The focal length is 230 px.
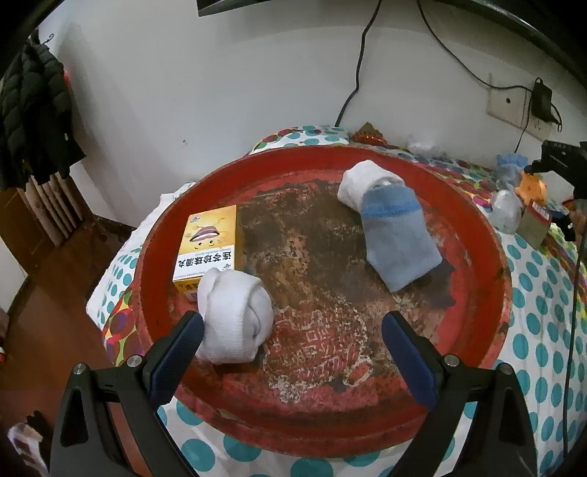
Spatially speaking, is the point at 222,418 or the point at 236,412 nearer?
the point at 222,418

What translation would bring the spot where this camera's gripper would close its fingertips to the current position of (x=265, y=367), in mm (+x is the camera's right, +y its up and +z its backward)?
(-18, -42, -2)

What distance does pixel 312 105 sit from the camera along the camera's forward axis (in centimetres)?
38.4

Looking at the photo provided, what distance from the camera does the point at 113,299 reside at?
32.0 cm

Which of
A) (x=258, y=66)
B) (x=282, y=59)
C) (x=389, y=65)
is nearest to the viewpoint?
(x=389, y=65)

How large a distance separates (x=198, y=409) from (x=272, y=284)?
0.114 meters

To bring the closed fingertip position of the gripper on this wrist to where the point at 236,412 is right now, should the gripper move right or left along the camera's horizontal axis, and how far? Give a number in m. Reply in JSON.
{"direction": "left", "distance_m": 0.032}

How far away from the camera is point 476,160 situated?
1.016 feet

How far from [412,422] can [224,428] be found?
85mm

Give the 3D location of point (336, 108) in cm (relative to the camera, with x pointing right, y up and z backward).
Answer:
(8.4, 27.2, -37.2)

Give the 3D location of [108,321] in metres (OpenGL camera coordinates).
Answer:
(-0.183, -0.072, -0.161)

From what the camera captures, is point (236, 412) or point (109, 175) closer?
point (236, 412)

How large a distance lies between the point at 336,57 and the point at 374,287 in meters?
0.396

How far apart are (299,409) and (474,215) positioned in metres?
0.226

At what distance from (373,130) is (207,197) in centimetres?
32.2

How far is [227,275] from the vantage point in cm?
13.2

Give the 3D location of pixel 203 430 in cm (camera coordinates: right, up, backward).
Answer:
(-5.7, -11.6, -10.1)

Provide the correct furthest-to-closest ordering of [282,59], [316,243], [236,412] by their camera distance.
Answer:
[282,59] > [316,243] > [236,412]

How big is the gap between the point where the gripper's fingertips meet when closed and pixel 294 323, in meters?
0.030

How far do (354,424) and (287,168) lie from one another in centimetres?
29.8

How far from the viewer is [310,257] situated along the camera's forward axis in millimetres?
197

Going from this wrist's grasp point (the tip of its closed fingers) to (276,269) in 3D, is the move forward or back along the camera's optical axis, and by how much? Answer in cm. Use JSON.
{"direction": "forward", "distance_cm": 6.0}

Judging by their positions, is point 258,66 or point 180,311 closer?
point 180,311

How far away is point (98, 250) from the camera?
41.44 inches

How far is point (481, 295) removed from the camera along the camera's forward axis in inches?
5.42

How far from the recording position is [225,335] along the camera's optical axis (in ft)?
0.358

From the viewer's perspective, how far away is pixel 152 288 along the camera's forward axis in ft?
0.513
